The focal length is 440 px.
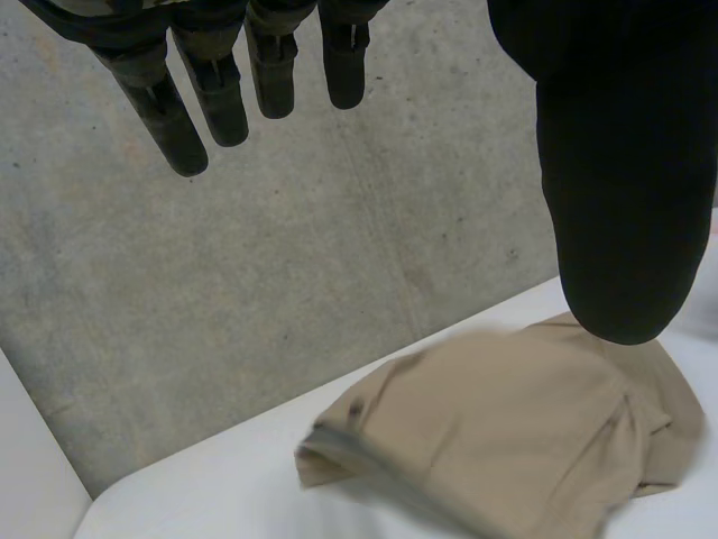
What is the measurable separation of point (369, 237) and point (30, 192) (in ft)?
1.583

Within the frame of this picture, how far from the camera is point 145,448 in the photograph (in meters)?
0.676

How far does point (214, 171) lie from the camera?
2.122 ft

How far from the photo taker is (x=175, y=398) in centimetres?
67.8

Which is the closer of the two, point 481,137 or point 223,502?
point 223,502

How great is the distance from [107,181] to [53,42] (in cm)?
18.5

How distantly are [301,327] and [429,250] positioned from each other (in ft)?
0.818

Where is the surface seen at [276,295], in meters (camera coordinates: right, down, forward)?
(-0.132, 0.036, 0.696)

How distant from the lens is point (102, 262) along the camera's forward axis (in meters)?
0.626

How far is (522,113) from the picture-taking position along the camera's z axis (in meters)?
0.756

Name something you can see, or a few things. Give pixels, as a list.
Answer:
- shorts [505, 414]

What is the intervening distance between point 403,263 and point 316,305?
16.1cm

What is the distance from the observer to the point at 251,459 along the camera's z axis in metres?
0.602

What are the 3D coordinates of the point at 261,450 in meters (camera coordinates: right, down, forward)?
(-0.137, 0.248, 0.613)

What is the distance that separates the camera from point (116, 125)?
606 mm

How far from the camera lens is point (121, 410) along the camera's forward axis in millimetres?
660
